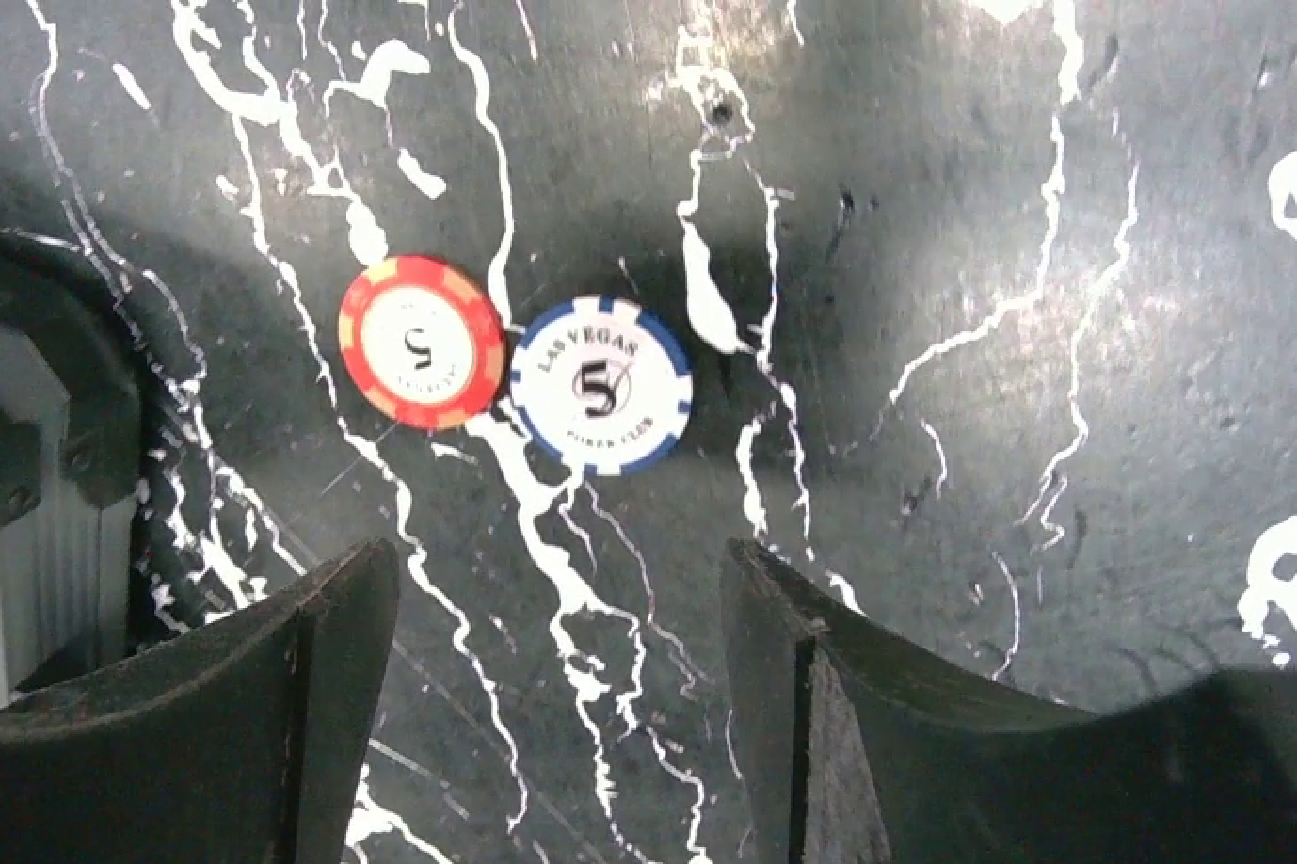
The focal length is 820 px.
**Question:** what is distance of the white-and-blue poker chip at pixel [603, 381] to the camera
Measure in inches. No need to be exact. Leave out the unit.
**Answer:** 7

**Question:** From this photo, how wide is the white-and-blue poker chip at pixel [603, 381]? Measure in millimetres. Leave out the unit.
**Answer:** 40

